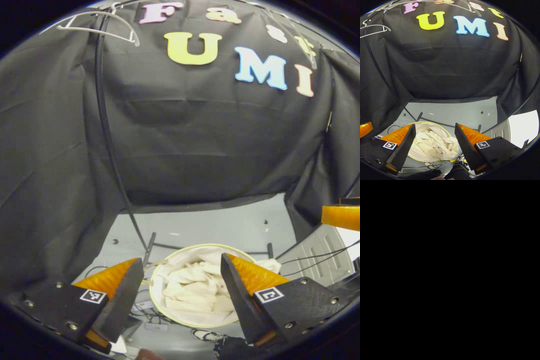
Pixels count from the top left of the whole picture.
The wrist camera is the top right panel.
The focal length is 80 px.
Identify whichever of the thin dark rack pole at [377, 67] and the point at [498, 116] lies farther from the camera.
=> The point at [498, 116] sits farther back.
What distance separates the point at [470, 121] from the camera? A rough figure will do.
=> Close to 108cm.
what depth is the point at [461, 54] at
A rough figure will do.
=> I'd estimate 76cm.
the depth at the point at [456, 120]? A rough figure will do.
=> Estimated at 108cm.
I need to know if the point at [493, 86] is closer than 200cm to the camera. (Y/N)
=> Y.
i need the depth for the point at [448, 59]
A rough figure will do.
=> Estimated at 80cm.
